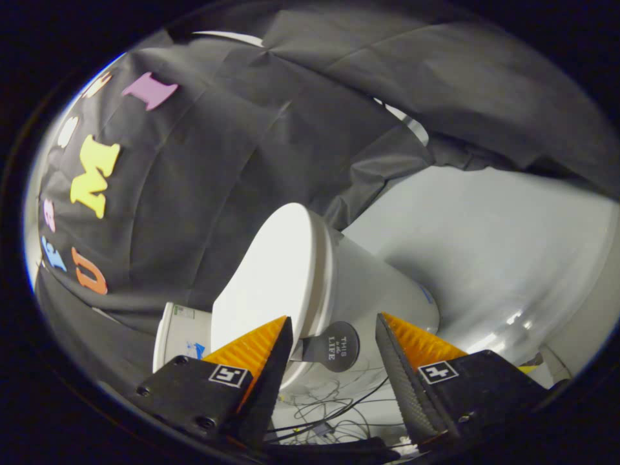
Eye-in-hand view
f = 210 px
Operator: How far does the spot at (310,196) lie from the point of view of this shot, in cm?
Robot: 98.8 centimetres.
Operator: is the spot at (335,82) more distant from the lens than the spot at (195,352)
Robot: Yes.
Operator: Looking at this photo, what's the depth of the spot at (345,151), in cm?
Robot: Approximately 84.7 centimetres.
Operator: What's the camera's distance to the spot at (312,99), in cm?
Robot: Estimated at 66.3 centimetres.
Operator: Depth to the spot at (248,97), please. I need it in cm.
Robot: It's about 64.0 centimetres away.
